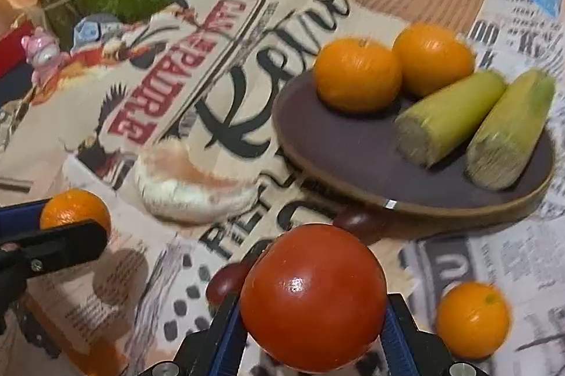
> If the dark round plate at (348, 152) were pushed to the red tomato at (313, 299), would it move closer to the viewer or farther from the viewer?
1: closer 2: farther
1
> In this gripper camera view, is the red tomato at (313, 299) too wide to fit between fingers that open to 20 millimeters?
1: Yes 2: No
1
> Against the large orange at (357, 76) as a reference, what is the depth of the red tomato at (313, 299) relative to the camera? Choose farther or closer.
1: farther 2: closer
2
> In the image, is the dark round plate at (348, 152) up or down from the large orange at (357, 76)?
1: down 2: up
1
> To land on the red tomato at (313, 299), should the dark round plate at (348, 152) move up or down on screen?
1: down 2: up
1
